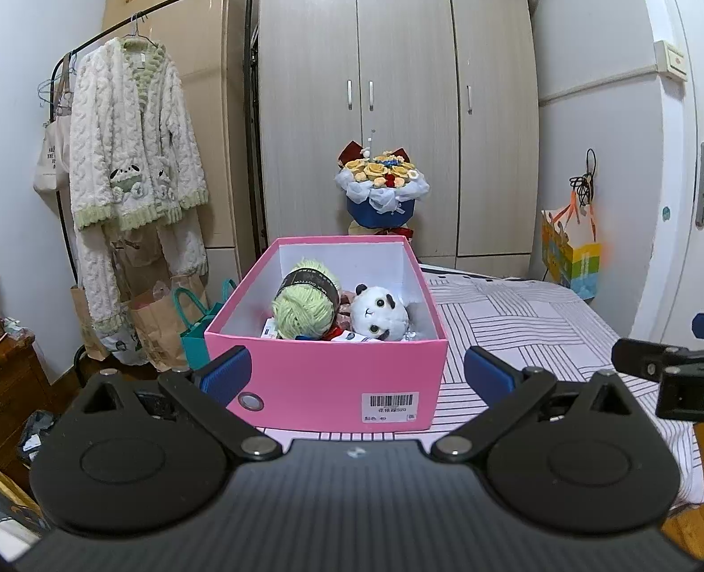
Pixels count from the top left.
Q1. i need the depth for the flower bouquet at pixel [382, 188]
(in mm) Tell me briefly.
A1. Roughly 865 mm from the viewpoint.

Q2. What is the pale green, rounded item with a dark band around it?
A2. It is a ball of yarn.

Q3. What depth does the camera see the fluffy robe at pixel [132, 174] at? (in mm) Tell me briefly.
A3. Somewhere near 809 mm.

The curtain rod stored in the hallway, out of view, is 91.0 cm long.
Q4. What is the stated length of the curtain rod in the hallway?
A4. 91.0 cm

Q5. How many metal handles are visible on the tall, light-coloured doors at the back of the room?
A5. Three metal handles are visible.

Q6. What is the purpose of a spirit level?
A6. A spirit level is used to check whether a surface is perfectly horizontal or vertical.

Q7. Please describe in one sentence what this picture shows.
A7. A robotic gripper faces an open pink box resting on a patterned bedcover in a bedroom, with a wardrobe, a bouquet and hanging clothes in the background.

